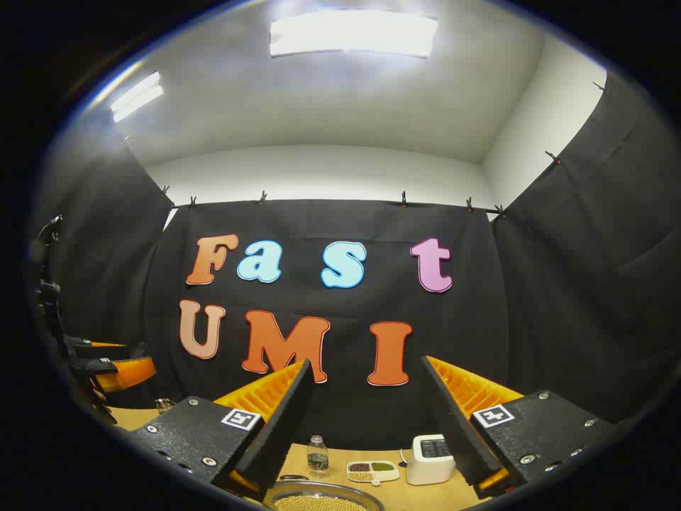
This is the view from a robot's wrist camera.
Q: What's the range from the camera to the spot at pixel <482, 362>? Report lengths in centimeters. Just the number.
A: 67.2
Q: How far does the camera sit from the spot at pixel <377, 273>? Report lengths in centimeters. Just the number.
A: 94.4
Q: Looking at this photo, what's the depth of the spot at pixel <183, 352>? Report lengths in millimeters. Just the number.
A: 728
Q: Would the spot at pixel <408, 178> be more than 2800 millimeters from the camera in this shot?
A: no
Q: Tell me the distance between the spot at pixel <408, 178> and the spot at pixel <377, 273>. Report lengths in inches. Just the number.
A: 51.6
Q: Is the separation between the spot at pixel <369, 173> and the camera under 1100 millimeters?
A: no
